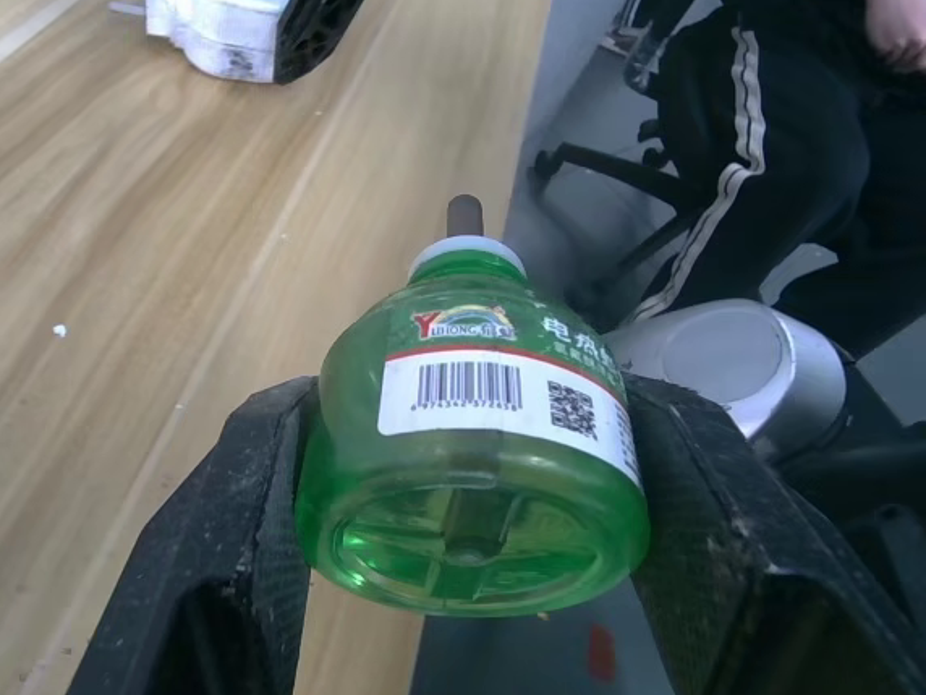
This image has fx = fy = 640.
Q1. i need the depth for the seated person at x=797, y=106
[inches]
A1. 33 in

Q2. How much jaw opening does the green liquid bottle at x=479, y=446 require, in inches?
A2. 2 in

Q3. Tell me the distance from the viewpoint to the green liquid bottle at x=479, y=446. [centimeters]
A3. 7 cm

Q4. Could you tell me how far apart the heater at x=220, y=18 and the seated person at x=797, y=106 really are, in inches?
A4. 33 in

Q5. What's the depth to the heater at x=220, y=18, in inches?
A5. 11 in

